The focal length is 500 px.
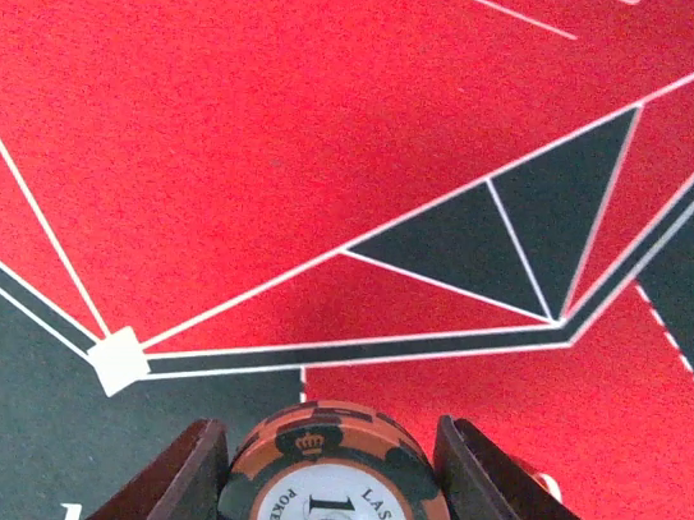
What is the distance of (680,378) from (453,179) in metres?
0.08

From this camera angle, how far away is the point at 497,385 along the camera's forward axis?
0.13 m

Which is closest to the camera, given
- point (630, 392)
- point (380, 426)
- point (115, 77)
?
point (380, 426)

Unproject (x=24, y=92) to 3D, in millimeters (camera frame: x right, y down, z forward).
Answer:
(-75, -39, 111)

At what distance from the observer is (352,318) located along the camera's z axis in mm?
124

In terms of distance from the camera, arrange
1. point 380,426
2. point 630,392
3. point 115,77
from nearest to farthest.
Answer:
point 380,426, point 115,77, point 630,392

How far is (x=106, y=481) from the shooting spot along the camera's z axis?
0.12 meters

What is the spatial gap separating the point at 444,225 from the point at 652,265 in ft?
0.18

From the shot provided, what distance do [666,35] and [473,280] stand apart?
77mm

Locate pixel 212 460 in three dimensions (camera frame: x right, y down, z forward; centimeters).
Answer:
(-2.2, 3.4, 8.2)

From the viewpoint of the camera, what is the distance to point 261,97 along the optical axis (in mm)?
117

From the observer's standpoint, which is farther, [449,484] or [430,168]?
[430,168]

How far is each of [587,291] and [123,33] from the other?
12.9 cm

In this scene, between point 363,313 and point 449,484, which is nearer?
point 449,484

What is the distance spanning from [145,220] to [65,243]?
20mm

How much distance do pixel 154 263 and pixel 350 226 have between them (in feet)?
0.16

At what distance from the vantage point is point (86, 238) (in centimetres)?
11.6

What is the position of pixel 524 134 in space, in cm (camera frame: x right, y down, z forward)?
(4.4, -3.1, 12.5)

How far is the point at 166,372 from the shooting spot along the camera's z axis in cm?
12.0

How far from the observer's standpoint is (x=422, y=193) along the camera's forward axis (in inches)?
4.86

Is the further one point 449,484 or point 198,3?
point 198,3

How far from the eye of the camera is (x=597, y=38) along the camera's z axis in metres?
0.12

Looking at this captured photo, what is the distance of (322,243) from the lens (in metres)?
0.12
